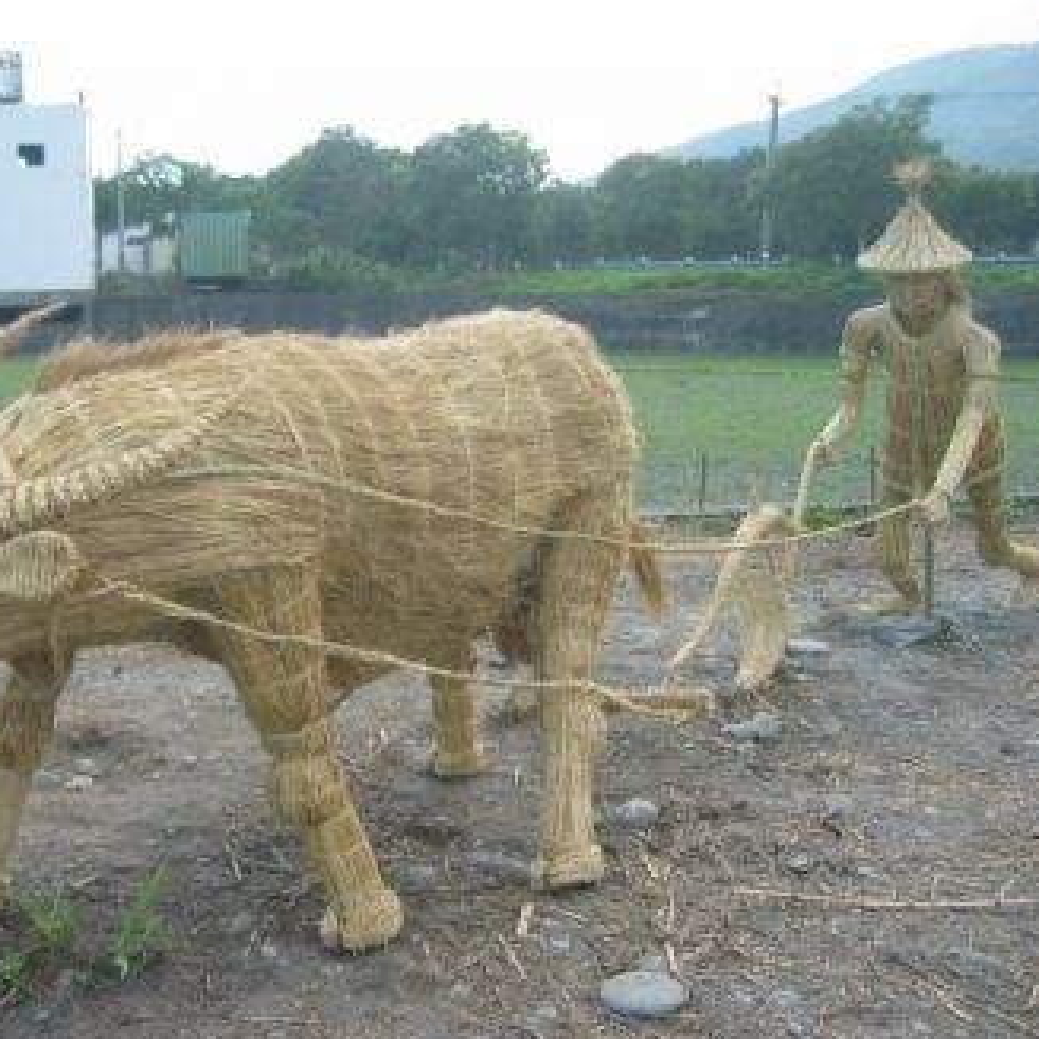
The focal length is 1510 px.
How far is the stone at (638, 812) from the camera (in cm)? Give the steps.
Endpoints: (610, 812), (660, 812)
Physical span ≈ 17.1 cm
Span in the image = 660 − 610 = 50 px
Depth = focal length × physical span / span in the image = 1510 × 17.1 / 50 = 516.4 cm
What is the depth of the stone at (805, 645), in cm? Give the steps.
Endpoints: (786, 646), (830, 647)
Physical span ≈ 20.8 cm
Span in the image = √((830 − 786)² + (647 − 646)²) = 44 px
Depth = focal length × physical span / span in the image = 1510 × 20.8 / 44 = 713.8 cm
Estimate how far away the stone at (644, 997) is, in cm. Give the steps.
Endpoints: (598, 996), (689, 996)
Physical span ≈ 23.3 cm
Span in the image = 689 − 598 = 91 px
Depth = focal length × physical span / span in the image = 1510 × 23.3 / 91 = 386.6 cm
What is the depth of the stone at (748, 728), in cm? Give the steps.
Endpoints: (720, 732), (783, 723)
Physical span ≈ 25.2 cm
Span in the image = √((783 − 720)² + (732 − 723)²) = 64 px
Depth = focal length × physical span / span in the image = 1510 × 25.2 / 64 = 594.6 cm
